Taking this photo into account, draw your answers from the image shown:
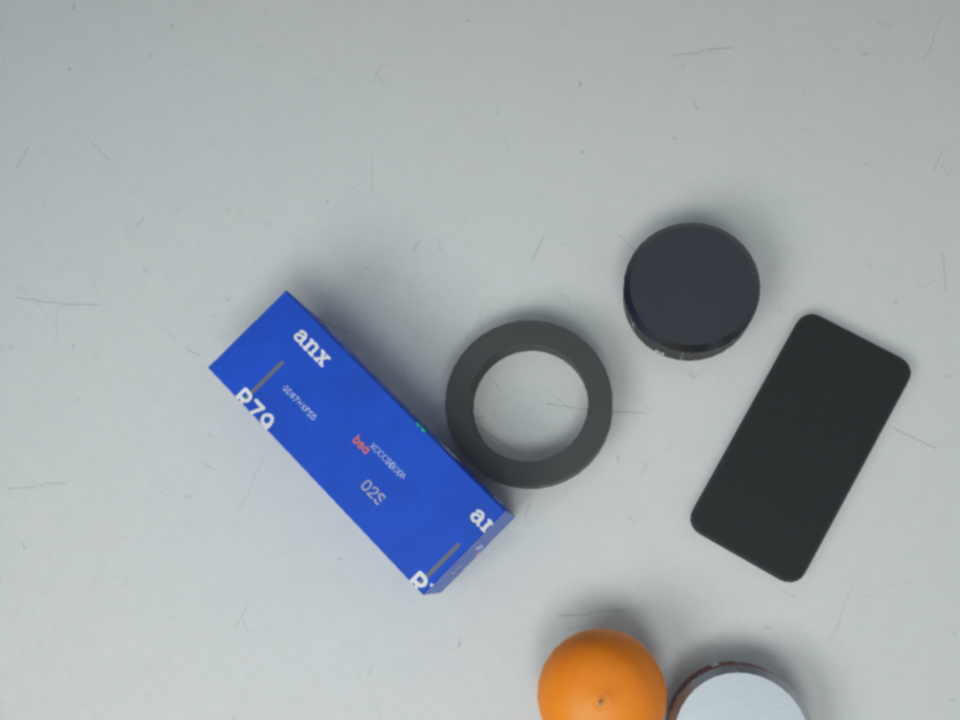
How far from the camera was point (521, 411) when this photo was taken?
705 millimetres

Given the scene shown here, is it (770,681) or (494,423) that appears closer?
(770,681)

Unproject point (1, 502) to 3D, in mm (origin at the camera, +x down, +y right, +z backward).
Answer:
(98, -329, -736)

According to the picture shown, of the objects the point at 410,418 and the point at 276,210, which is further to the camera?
the point at 276,210

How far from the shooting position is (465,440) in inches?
26.83

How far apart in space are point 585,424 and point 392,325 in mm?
151

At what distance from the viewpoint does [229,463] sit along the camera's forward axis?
0.72 m

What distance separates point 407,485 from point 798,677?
0.27 meters

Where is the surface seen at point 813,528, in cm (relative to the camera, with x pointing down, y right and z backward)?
(10.4, 20.6, -66.1)

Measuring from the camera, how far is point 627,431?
0.69m

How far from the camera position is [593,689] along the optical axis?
60.0cm

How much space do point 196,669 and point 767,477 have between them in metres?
0.39

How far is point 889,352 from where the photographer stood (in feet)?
2.22

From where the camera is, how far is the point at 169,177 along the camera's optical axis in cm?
76.8

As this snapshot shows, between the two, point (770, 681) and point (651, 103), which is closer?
point (770, 681)

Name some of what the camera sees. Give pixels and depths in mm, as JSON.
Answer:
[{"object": "can", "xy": [690, 291], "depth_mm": 671}]

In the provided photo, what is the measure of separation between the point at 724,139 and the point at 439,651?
1.271 ft

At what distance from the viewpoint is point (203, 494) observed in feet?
2.36
